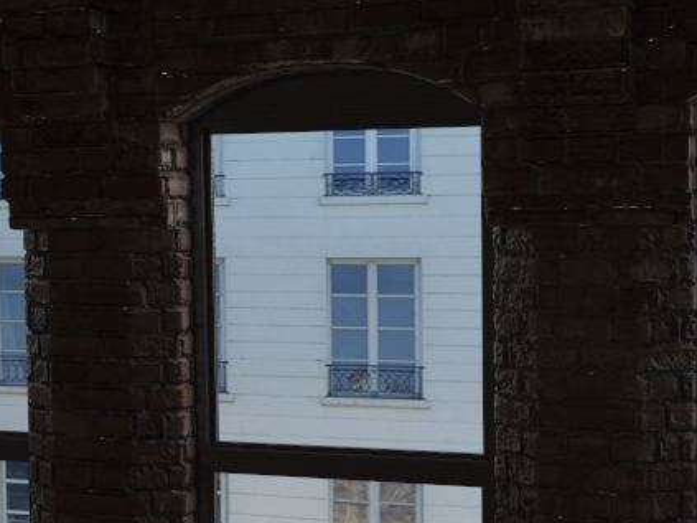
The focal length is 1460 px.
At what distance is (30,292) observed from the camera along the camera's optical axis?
14.5 ft

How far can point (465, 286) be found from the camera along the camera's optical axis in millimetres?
4107

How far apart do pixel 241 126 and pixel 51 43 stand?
1.96 ft

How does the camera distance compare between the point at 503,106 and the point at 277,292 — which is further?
the point at 277,292

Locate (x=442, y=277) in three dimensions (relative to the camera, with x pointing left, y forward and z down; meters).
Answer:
(-0.27, 4.13, 0.05)

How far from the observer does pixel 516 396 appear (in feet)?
12.8

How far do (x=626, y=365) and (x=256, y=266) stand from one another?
1160mm

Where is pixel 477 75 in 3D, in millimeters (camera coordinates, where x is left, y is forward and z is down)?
(-335, 3824, -486)

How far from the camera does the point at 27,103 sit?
4173 millimetres

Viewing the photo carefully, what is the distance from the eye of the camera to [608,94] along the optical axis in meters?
3.63

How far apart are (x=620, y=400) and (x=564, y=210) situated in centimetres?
51

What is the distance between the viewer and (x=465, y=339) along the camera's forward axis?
4.11 metres

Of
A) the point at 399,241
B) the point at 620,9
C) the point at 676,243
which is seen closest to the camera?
the point at 620,9

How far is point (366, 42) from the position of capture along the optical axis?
3.92 metres

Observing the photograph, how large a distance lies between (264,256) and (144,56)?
26.6 inches

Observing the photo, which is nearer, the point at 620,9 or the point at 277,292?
the point at 620,9

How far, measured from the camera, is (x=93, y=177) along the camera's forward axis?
4214mm

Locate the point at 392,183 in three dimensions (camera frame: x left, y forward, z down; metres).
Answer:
(-0.13, 4.16, -0.22)

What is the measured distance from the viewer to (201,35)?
13.4ft

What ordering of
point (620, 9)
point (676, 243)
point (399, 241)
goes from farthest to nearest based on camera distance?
point (399, 241) > point (676, 243) > point (620, 9)

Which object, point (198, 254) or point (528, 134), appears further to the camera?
point (198, 254)

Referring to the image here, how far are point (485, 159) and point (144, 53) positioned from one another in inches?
40.9

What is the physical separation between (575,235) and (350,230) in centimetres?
72
